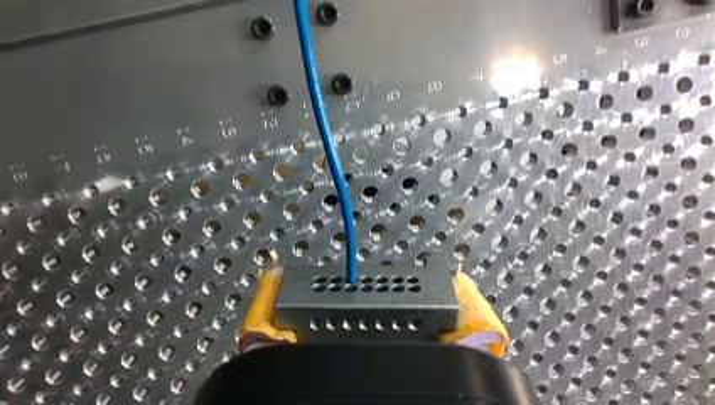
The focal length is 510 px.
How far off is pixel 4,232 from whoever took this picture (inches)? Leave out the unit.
9.7
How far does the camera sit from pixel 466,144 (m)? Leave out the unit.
0.249
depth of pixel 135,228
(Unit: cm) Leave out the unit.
24.9
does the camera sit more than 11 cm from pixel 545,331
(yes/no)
yes
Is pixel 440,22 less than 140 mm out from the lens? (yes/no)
no
